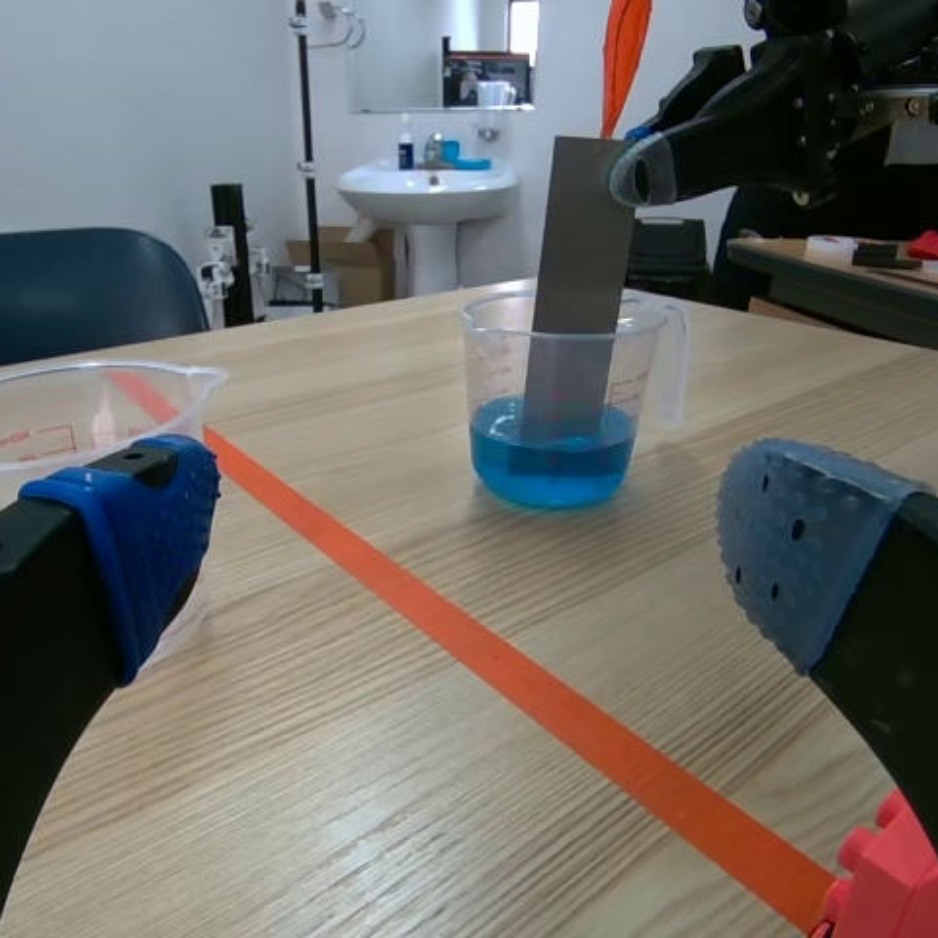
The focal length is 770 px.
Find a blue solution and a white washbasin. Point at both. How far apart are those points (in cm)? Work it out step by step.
Blue solution: pixel (569, 469), depth ≈ 34.6 cm
White washbasin: pixel (385, 194), depth ≈ 247.4 cm
Gap in the image plane ≈ 93.2 cm
Depth gap = 247.4 − 34.6 = 212.8 cm
Total distance = √(gap in the image plane² + depth gap²) = √(93.2² + 212.8²) = 232.3 cm
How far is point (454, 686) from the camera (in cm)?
24.8
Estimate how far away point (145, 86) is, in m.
2.078
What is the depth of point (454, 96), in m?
2.798
